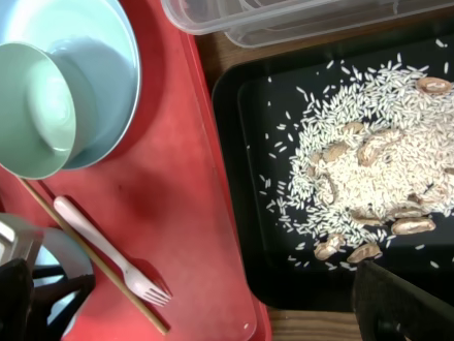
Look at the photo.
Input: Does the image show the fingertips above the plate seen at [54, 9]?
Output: no
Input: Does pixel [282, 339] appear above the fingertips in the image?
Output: no
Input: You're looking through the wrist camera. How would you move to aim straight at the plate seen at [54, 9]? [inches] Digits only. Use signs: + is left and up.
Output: [+5.0, +2.5]
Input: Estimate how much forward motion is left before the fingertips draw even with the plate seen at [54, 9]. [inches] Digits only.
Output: 10.2
